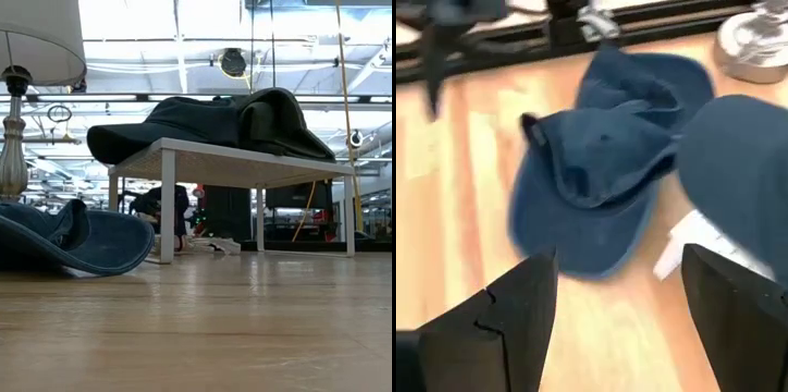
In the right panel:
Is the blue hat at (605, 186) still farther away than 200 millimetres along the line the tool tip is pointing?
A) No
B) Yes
B) Yes
